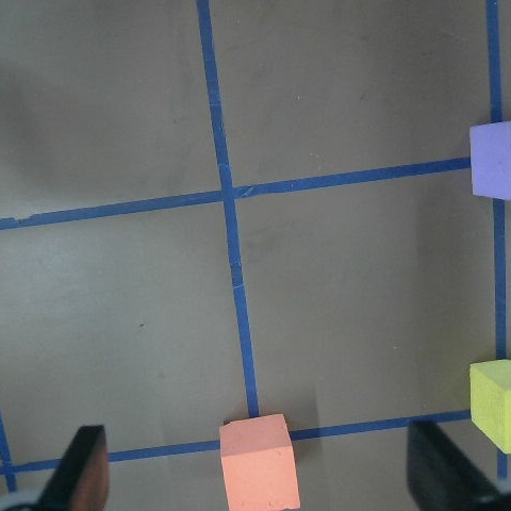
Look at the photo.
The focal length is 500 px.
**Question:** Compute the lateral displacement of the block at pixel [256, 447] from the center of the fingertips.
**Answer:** 2.0 centimetres right

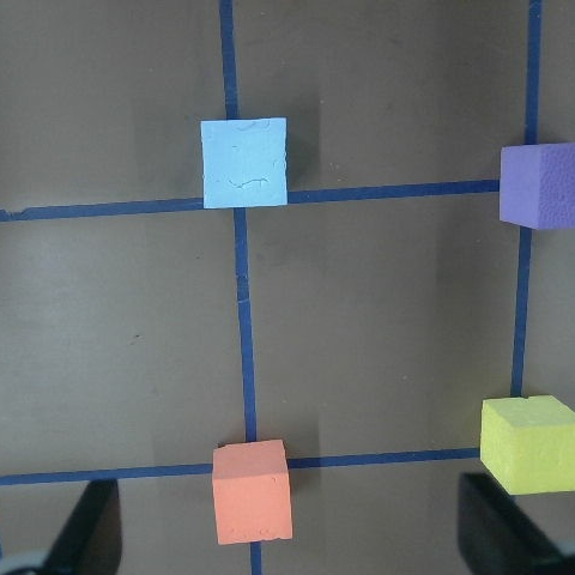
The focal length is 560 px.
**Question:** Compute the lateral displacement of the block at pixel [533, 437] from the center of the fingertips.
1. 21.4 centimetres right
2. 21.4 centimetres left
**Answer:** 1

